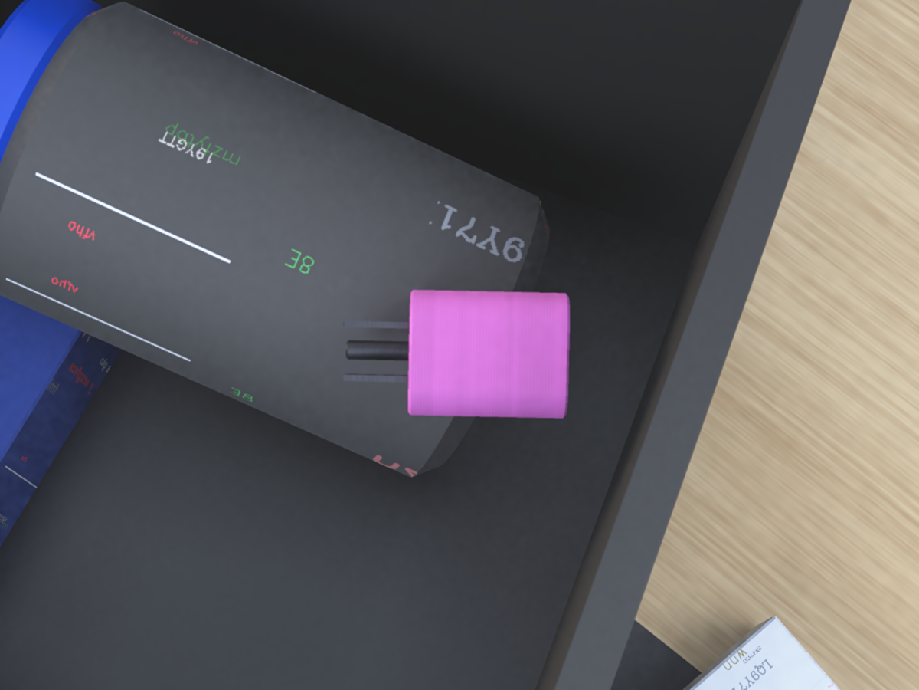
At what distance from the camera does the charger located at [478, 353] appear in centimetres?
32.6
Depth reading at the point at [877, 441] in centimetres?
45.1
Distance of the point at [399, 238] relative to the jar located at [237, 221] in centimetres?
4.1
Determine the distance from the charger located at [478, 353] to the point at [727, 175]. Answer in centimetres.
12.4
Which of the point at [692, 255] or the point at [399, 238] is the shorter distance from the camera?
point at [399, 238]
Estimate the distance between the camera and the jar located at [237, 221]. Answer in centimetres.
35.4
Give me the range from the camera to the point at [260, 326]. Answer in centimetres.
36.1
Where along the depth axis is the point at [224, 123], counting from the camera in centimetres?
35.9
